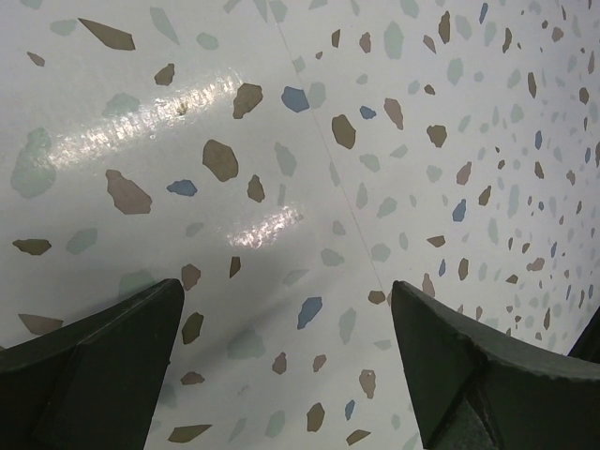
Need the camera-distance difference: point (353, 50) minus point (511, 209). That's about -9.6 cm.
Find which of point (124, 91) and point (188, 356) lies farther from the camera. Point (188, 356), by depth.
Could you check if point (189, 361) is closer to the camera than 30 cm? yes
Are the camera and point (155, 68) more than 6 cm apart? yes
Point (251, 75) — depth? Approximately 16.5 cm.
